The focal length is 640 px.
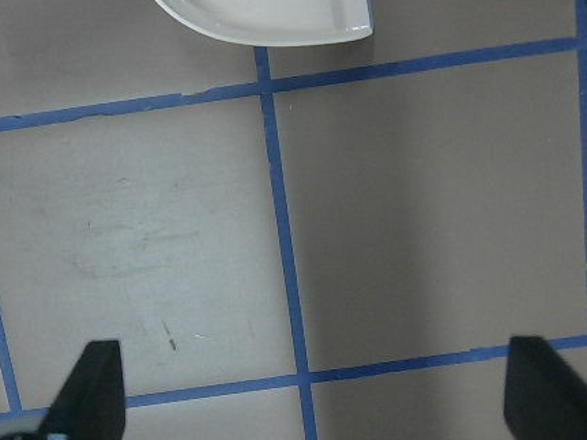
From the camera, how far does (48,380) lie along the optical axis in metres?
0.52

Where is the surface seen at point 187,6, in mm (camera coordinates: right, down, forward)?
(-76, -154, 453)

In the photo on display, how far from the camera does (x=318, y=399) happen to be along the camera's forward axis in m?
0.53

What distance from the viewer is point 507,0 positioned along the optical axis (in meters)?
0.47

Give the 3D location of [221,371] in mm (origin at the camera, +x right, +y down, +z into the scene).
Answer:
(-59, 123, 521)

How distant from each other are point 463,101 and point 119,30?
263 millimetres

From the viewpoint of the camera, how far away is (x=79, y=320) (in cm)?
50.6

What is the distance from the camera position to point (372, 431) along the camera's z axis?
0.54 metres

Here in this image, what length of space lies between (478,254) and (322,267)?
12.4 cm

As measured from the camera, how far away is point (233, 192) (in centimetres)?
49.1

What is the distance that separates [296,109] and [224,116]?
0.06 metres

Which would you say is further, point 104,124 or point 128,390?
point 128,390

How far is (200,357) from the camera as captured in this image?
0.52 meters

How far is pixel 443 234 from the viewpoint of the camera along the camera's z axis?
0.51 m

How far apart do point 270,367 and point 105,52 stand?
0.912ft

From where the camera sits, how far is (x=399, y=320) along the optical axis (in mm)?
519

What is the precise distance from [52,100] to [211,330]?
0.712ft

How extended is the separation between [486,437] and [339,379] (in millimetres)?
136

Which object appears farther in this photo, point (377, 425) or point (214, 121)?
point (377, 425)

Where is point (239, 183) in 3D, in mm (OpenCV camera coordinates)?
(-42, -28, 490)
